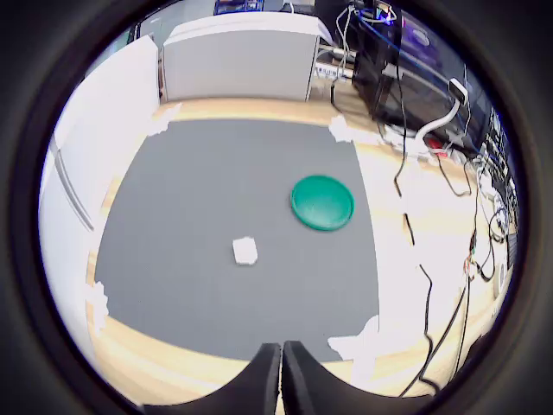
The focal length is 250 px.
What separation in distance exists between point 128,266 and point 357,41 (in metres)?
0.663

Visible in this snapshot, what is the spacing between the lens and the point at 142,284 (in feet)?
0.784

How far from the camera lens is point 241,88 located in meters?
0.443

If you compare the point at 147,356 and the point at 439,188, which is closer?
the point at 147,356

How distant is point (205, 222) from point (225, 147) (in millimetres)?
138

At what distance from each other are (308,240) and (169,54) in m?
0.463

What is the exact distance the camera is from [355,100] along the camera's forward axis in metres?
0.499

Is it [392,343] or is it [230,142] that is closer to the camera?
[392,343]

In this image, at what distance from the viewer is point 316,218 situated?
11.96 inches

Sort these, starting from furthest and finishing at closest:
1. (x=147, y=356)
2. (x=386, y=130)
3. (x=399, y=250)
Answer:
(x=386, y=130), (x=399, y=250), (x=147, y=356)

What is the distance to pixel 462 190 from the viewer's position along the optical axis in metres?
0.378

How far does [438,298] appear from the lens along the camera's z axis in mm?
249

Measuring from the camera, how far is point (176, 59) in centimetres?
34.5

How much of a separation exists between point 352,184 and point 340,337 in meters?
0.217

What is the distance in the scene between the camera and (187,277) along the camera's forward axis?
0.252 meters

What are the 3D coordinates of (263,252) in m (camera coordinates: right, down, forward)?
(-0.017, 0.043, 0.278)

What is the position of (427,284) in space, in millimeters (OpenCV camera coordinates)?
(210, 100, 262)

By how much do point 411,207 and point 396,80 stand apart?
258mm

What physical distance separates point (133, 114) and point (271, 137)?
28.6 cm

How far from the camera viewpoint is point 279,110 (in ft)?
1.434

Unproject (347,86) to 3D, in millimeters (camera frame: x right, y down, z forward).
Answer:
(186, -346, 545)

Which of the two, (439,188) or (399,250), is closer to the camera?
(399,250)

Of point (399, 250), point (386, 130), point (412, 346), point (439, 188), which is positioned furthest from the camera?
point (386, 130)
